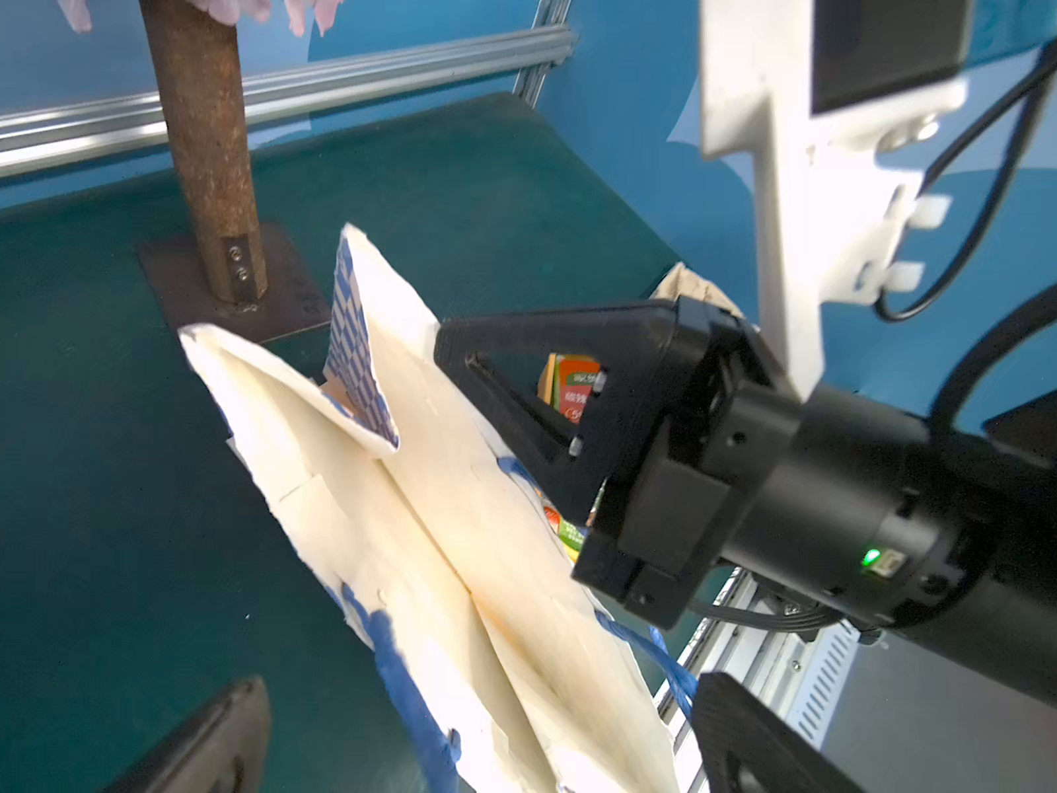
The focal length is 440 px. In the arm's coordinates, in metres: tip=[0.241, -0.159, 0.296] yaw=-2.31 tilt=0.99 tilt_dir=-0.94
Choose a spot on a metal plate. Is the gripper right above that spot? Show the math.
Metal plate: pixel (291, 309)
Going straight down, the gripper lands at: (376, 675)
Offset right in the image ≈ -0.117 m
Offset up in the image ≈ 0.301 m
Image right, in the arm's axes = (cos(yaw), sin(yaw)) = (cos(-2.31), sin(-2.31)) = (-0.674, -0.739)
Image up, in the arm's axes = (-sin(yaw), cos(yaw)) = (0.739, -0.674)
Move = offset right × image right + offset up × image up = -0.117 × (-0.674, -0.739) + 0.301 × (0.739, -0.674) = (0.301, -0.116) m
Target = tip + move = (0.241, -0.159) + (0.301, -0.116) = (0.542, -0.275) m
Distance to move = √(0.301² + (-0.116)²) = 0.323 m
Lined up (within 0.02 m)? 0.323 ≥ 0.02, so no
